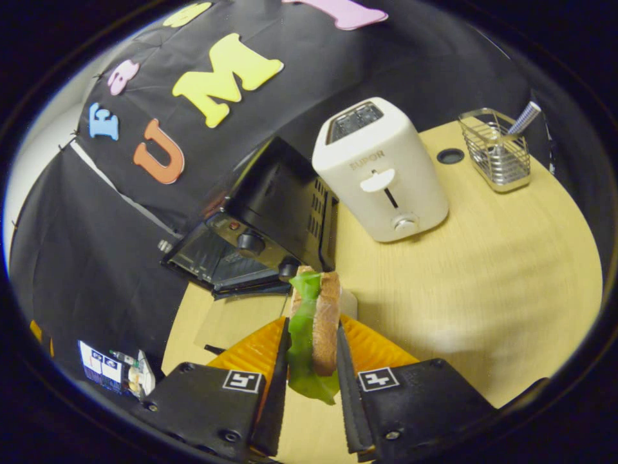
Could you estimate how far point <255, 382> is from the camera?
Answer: 5.8 cm
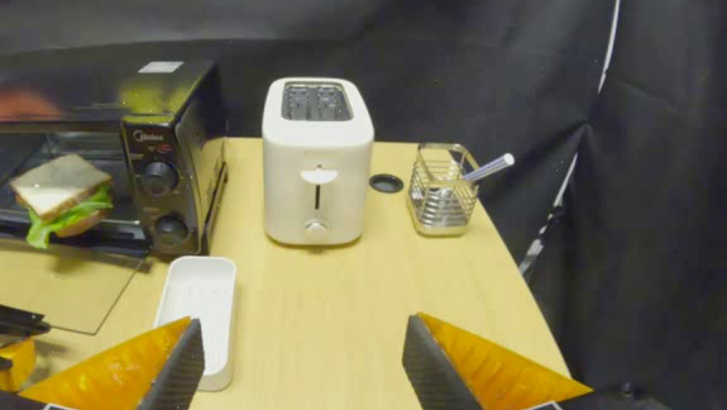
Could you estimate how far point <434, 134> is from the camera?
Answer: 85.4 cm
